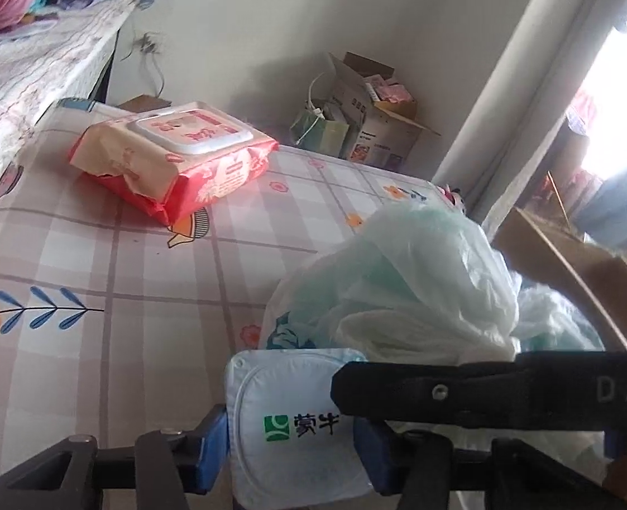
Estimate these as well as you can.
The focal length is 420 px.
What is the distance between the camera and the small white yogurt cup @ (297,429)? About 13.9 centimeters.
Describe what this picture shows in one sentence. A gripper is at a small white-lidded container over a surface with a checked cover, with a plastic bag, a red and beige pack of wipes and cardboard boxes nearby.
Depth of the cardboard box @ (373,113) from the viewer? About 163.5 centimeters.
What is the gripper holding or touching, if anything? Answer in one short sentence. The gripper's jaws are around a small container with a white lid and a green logo.
What's the distance from my viewpoint to the point at (99,256)? About 26.1 centimeters.
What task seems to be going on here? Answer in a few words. Picking up or moving a small container
